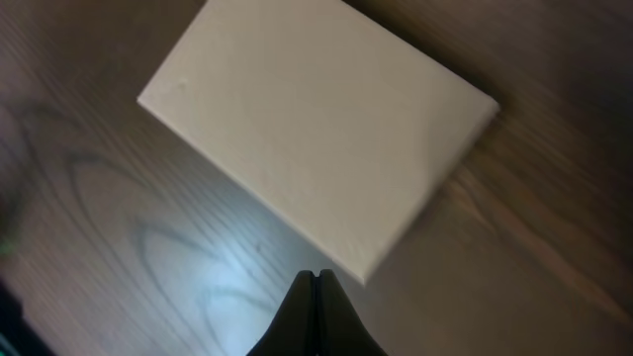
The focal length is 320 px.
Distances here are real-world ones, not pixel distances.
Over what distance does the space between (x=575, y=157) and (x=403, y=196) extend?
0.191 meters

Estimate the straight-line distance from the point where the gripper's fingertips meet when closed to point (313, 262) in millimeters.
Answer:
210

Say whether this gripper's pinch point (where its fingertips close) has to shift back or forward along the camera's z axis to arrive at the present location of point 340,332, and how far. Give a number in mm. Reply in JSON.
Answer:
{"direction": "back", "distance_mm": 33}

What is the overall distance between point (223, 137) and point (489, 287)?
254 mm

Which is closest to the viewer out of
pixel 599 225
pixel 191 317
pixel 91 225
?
pixel 599 225

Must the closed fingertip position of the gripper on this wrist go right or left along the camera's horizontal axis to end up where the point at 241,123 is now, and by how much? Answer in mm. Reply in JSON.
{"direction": "left", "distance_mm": 47}

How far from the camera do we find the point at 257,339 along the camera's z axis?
305 millimetres

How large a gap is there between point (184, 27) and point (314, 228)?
0.876 feet

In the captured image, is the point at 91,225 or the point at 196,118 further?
the point at 91,225

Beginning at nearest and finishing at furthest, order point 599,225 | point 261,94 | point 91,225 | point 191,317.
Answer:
1. point 261,94
2. point 599,225
3. point 191,317
4. point 91,225

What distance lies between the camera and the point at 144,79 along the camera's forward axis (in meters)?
0.336

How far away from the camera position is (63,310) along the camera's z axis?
1.104 ft

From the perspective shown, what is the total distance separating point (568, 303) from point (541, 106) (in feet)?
0.556

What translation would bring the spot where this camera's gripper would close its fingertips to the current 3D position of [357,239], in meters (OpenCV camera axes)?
(0.027, 0.004, 0.101)

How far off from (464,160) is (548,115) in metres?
0.081

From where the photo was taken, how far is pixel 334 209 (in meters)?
0.198

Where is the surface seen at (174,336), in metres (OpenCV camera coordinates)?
(-0.138, 0.159, 0.317)

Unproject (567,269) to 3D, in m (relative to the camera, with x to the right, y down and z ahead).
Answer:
(0.215, 0.079, 0.269)

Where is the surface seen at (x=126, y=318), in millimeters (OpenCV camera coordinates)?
(-192, 146, 326)

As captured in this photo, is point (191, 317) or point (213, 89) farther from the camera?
point (191, 317)

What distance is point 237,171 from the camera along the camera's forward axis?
208 millimetres

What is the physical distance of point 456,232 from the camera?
0.284 metres

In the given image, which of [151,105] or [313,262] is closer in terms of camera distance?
[151,105]

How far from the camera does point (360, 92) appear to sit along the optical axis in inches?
7.97

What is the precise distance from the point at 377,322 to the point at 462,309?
0.075 metres

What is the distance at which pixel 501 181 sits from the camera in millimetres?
281

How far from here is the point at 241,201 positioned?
0.314 metres
